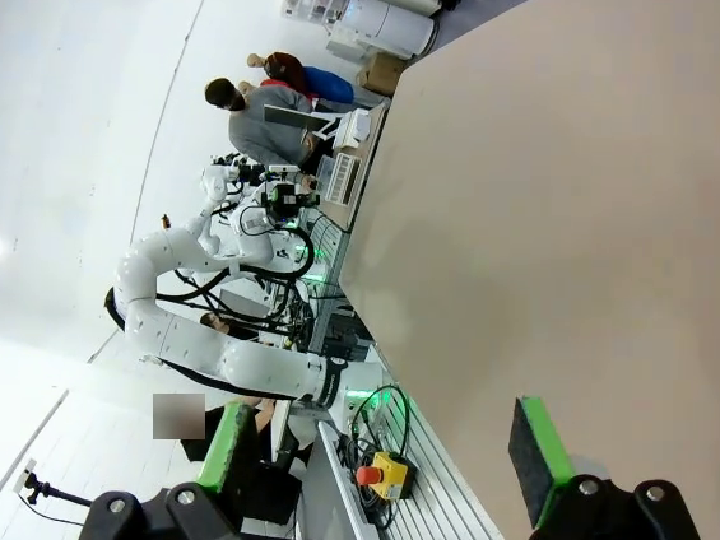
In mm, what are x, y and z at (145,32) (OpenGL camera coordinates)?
(-2125, 2371, -3814)

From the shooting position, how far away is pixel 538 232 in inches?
17.61

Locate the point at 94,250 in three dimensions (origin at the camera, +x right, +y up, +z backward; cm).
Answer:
(-274.8, 22.5, -424.0)

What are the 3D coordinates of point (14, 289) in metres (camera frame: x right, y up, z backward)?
(-3.798, -0.178, -4.061)

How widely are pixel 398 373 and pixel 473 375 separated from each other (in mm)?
214

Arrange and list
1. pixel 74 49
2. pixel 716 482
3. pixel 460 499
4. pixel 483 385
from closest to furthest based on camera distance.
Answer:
pixel 716 482 → pixel 483 385 → pixel 460 499 → pixel 74 49

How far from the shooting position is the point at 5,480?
2.18 m

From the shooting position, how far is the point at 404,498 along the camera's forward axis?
33.54 inches

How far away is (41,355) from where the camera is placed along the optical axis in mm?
3836

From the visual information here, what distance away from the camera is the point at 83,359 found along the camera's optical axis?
13.563 feet

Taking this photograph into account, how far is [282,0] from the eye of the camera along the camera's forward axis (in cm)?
403.0

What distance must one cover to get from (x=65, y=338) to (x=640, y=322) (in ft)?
17.55

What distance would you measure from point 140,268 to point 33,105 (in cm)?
430.3

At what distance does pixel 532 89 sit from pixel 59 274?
197.52 inches

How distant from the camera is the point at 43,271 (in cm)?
412.9

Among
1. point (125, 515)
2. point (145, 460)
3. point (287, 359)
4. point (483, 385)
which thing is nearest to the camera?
point (125, 515)

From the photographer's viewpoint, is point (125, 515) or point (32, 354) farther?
point (32, 354)

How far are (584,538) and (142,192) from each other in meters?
4.78

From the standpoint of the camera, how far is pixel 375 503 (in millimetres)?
935

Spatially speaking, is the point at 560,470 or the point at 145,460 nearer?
the point at 560,470

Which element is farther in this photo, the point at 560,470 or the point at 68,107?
the point at 68,107

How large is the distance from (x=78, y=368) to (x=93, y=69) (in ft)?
9.83

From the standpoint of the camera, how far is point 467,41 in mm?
764
